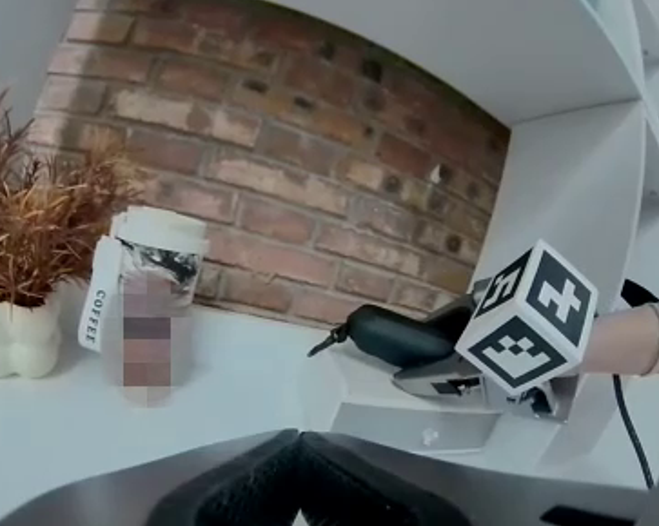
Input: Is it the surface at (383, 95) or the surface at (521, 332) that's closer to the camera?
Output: surface at (521, 332)
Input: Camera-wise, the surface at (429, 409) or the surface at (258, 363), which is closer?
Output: surface at (429, 409)
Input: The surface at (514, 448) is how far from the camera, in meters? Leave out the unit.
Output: 0.273
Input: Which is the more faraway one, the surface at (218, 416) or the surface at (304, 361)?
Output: surface at (304, 361)
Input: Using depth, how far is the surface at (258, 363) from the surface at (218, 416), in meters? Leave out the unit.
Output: 0.116
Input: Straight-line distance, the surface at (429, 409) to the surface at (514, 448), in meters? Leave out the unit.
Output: 0.154
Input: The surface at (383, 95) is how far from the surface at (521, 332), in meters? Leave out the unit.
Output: 0.432
